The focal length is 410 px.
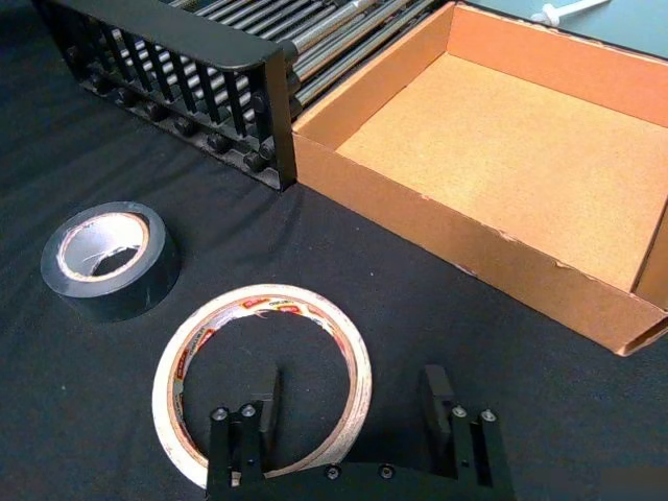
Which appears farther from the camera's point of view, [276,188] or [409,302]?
[276,188]

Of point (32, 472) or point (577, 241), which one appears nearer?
point (32, 472)

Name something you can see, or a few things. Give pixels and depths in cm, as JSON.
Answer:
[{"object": "black box", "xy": [189, 31], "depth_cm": 19.7}, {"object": "brown box", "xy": [501, 157], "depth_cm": 27.1}, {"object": "white tape", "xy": [314, 314], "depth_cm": 20.2}, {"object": "silver tape", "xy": [105, 287], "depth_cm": 18.7}]

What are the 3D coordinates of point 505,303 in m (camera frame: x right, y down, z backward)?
(0.085, 0.023, -0.205)

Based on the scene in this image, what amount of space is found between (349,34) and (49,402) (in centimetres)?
24.5

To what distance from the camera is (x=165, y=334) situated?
0.198m

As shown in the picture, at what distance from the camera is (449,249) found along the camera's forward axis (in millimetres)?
212

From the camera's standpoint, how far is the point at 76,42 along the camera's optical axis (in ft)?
0.987

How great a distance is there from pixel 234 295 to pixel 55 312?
0.091 m

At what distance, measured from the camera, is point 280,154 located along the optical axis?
23.1 centimetres

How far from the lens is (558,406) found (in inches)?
6.88

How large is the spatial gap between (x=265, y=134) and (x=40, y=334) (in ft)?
0.504

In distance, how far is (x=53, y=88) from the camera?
1.083ft

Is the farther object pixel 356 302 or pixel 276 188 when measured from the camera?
pixel 276 188

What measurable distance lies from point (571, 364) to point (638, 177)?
0.487 feet

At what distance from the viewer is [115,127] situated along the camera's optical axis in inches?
11.67

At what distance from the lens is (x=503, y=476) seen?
0.135 metres

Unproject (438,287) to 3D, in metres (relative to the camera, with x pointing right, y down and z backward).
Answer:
(0.052, 0.016, -0.211)
